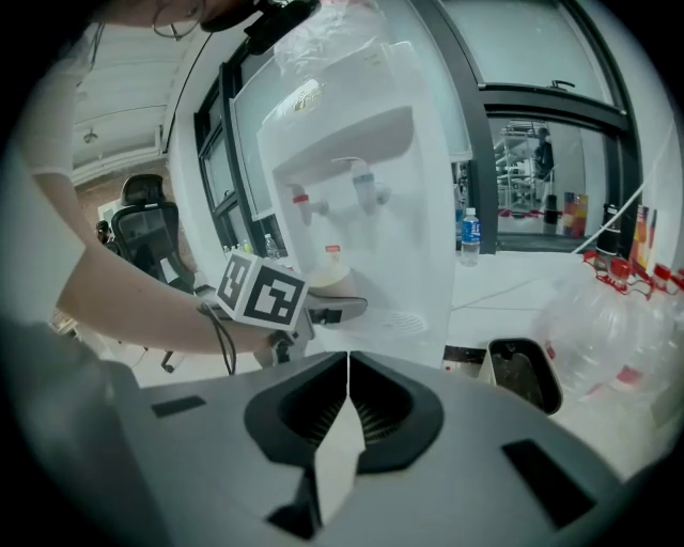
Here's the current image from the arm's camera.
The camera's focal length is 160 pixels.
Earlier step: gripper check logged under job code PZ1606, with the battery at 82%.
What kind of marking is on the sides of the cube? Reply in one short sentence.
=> The cube has black and white square marker patterns on its sides.
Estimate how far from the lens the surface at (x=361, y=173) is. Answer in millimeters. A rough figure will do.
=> about 156 mm
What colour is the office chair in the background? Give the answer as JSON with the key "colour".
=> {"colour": "black"}
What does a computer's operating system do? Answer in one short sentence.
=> It manages the computer's hardware and lets other programs run.
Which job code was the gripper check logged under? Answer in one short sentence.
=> The gripper check was logged under job code PZ1606.
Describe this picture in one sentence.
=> A gripper is in the foreground facing a white water dispenser by some windows, with a person's arm, an office chair and some plastic bottles around it.
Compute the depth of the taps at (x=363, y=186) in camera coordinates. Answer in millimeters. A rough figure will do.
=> about 163 mm
